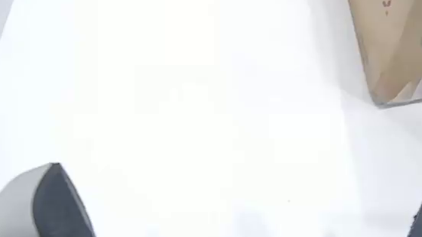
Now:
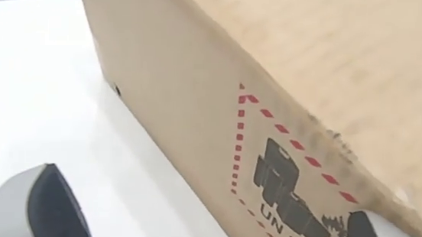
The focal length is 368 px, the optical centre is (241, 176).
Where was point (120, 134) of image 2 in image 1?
out of view
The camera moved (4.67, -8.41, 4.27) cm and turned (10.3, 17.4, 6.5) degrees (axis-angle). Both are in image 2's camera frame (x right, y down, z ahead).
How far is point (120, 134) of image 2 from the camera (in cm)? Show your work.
Same point in image 1: out of view, so can't triangulate
Depth ~ 29.8 cm
